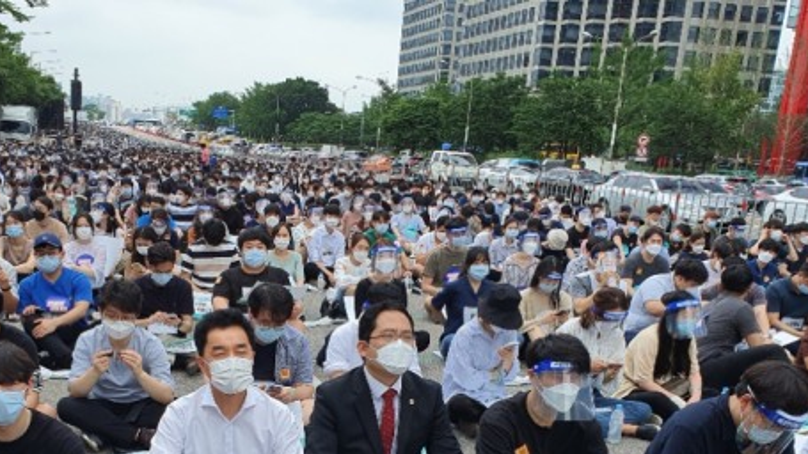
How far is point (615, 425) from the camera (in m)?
6.512
